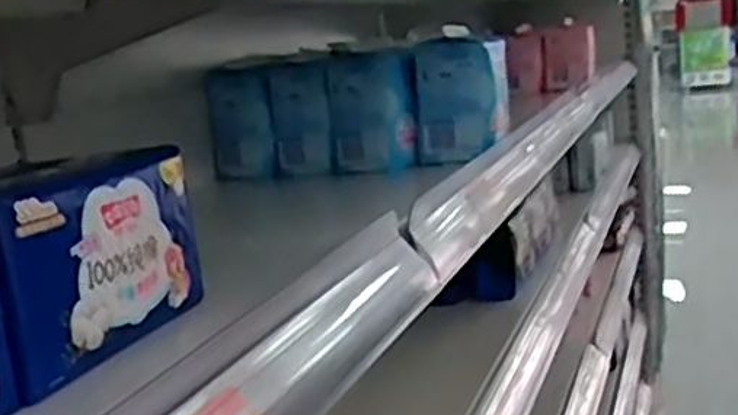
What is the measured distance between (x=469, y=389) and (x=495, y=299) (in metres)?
0.170

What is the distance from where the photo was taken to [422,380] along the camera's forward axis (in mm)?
1238

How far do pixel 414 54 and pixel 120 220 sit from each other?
517 mm

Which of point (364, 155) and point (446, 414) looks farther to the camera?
point (446, 414)

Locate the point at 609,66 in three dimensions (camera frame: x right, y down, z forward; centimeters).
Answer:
(68.3, -40.2, 264.2)

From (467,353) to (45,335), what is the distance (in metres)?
0.903

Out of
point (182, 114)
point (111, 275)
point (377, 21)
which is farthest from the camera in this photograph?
point (377, 21)

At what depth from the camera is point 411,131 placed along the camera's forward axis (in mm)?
877

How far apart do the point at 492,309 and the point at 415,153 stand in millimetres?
345

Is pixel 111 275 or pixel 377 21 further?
pixel 377 21

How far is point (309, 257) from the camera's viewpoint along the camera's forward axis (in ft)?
2.592

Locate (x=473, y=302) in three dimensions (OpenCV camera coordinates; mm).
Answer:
(131, 119, 1147)

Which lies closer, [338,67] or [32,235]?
[32,235]

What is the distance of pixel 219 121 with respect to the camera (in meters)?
0.974

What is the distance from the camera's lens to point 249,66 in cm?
93.8

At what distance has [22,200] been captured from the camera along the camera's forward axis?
351mm

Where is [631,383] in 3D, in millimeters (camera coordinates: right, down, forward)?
(759, 512, 2670)

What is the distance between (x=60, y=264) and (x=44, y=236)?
1.5cm

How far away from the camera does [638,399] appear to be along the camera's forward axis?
2725mm

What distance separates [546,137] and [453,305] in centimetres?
86.3

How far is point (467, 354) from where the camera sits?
1212 millimetres

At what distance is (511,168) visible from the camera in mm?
2039

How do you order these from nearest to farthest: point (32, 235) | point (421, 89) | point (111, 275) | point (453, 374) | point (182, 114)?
point (32, 235) → point (111, 275) → point (421, 89) → point (182, 114) → point (453, 374)
